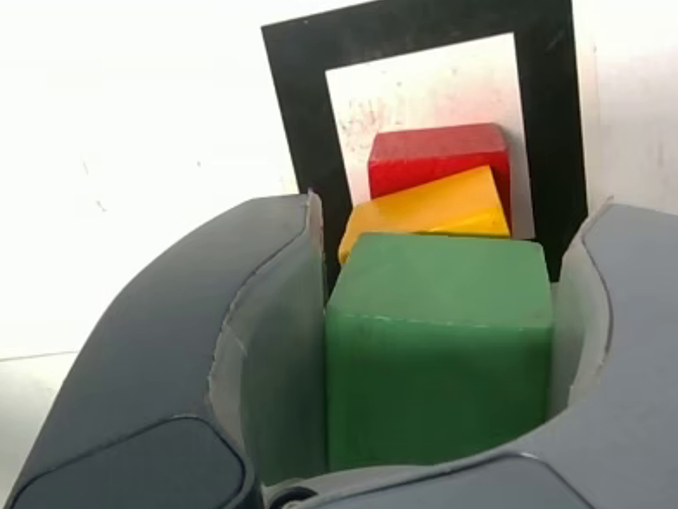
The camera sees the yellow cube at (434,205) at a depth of 177 millimeters.
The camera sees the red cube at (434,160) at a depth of 193 millimeters.
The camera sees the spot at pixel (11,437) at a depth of 306 millimeters.
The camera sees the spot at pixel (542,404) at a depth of 116 millimeters.
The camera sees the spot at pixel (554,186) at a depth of 232 millimeters.
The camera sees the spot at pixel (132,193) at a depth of 252 millimeters.
